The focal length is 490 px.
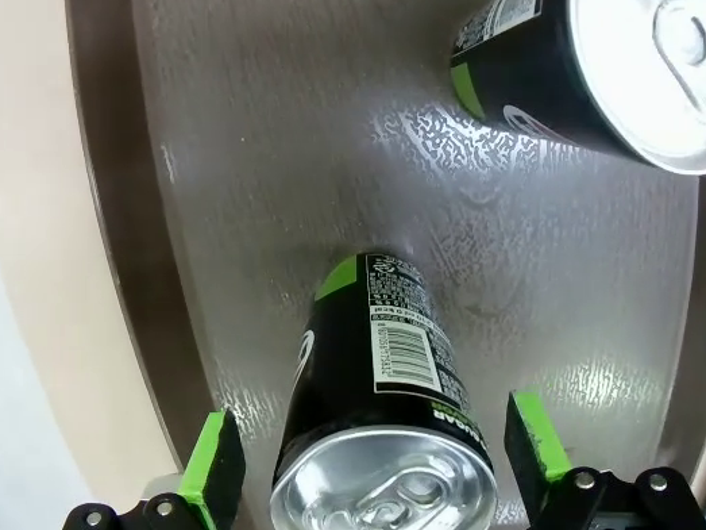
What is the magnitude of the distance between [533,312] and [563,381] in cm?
4.5

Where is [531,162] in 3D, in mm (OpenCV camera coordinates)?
(74, -43, 191)

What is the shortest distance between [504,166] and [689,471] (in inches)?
8.59

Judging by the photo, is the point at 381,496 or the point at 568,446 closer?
the point at 381,496

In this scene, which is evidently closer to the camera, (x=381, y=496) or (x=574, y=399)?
(x=381, y=496)

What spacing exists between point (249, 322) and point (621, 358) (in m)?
0.187

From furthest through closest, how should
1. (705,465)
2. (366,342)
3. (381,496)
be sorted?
1. (705,465)
2. (366,342)
3. (381,496)

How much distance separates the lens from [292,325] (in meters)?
0.216

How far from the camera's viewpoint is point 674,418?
23.3 centimetres

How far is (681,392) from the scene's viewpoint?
22.7 cm

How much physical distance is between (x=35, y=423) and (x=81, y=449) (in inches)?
1.33

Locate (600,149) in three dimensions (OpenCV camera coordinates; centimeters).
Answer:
(5.3, -2.5, 9.3)

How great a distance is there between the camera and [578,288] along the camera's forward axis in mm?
209

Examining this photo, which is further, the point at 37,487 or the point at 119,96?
the point at 37,487

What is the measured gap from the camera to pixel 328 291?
0.179 metres

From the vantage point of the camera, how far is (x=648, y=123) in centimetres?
7.3

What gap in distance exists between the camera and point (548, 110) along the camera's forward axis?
3.75 inches

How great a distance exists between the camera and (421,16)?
0.565ft

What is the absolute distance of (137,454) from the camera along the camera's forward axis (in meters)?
0.247

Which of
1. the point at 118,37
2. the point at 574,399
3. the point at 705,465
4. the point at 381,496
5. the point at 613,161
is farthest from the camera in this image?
the point at 705,465

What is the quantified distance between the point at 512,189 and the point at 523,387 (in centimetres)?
9.9

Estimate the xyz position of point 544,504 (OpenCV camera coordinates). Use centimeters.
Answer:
(3.9, 4.9, 8.6)

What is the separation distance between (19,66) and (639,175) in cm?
28.7
